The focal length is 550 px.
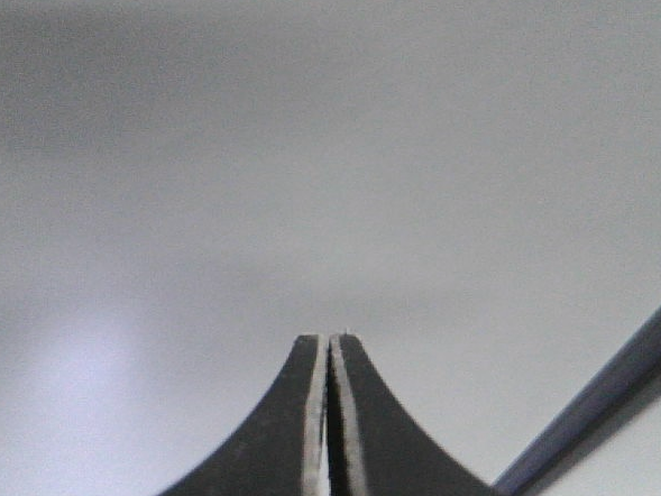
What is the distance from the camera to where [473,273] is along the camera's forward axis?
0.176 metres

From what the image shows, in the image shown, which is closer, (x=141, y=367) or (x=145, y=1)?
(x=145, y=1)

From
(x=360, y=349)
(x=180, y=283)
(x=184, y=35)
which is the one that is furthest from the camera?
(x=180, y=283)

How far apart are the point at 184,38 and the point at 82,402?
5.87 inches

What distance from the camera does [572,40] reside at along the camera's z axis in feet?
0.422

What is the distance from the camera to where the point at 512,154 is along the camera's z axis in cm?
14.8

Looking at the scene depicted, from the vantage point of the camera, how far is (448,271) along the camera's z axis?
0.578ft

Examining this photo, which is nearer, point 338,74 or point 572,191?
point 338,74

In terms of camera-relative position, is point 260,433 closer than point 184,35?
Yes

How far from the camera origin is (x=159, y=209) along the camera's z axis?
0.154 metres

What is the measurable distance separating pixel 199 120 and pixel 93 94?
25 millimetres

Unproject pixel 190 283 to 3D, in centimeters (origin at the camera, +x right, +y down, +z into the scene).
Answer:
(-4.4, 1.1, 17.6)

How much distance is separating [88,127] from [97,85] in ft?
0.036

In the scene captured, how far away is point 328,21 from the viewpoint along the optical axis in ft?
0.424

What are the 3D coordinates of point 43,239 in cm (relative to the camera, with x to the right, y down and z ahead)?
(-7.9, -0.2, 15.5)

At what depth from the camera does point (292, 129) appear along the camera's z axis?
14.2 cm

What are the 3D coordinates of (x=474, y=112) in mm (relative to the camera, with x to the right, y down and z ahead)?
(36, -34, 140)

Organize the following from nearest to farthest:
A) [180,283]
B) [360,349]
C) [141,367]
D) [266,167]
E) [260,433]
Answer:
[260,433], [360,349], [266,167], [180,283], [141,367]

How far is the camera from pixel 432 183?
0.152 meters

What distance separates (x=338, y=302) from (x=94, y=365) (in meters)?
0.085

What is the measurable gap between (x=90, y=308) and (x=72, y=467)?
10.1 centimetres

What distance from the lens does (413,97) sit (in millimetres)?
136

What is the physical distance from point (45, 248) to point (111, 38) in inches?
2.57
